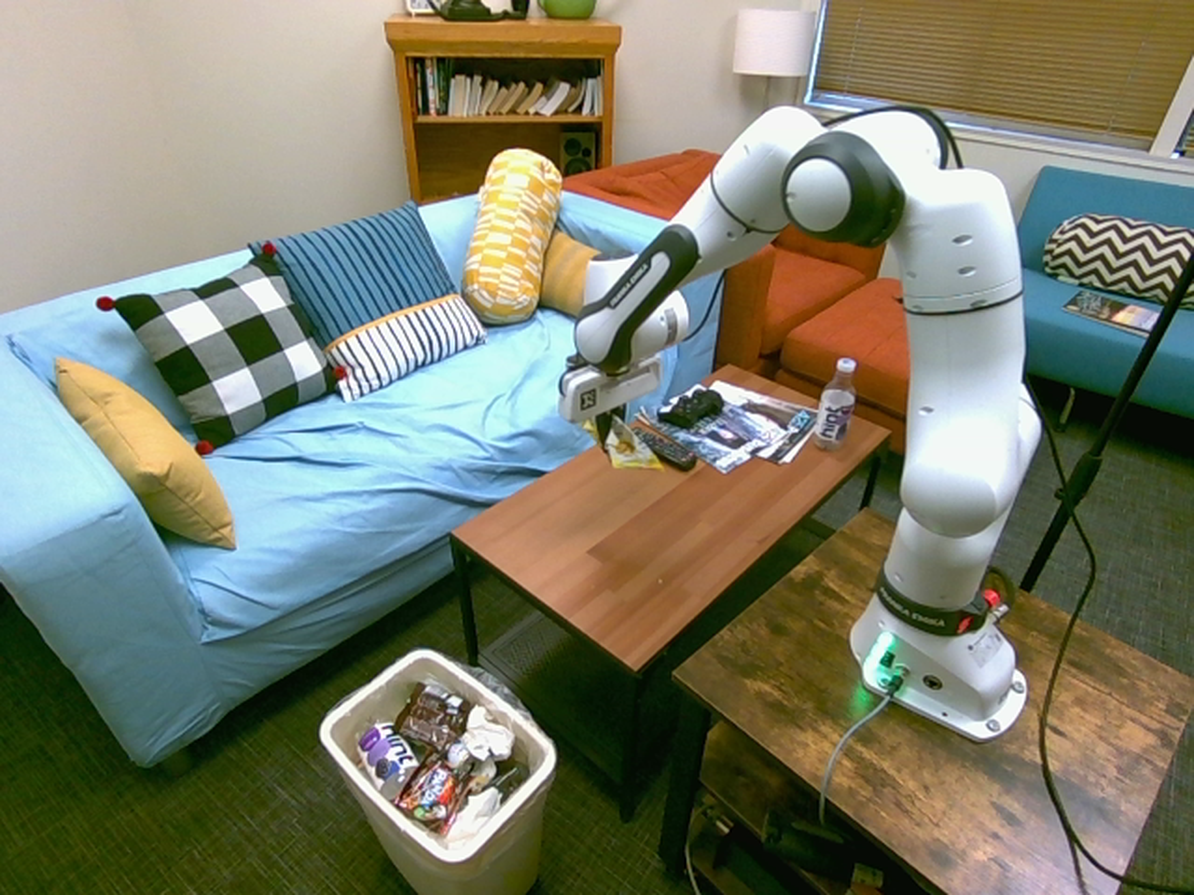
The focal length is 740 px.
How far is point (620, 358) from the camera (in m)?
1.010
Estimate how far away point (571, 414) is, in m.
1.171
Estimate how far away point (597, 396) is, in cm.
119.2
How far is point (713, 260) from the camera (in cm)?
89.7
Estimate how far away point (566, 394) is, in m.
1.162
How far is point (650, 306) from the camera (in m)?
0.945
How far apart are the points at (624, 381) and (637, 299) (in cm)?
28.1
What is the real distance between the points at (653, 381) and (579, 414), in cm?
16.2
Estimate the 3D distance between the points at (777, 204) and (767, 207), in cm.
1.1
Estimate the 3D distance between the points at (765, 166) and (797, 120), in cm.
5.7
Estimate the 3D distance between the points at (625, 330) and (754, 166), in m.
0.263
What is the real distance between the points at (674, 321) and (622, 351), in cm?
10.9
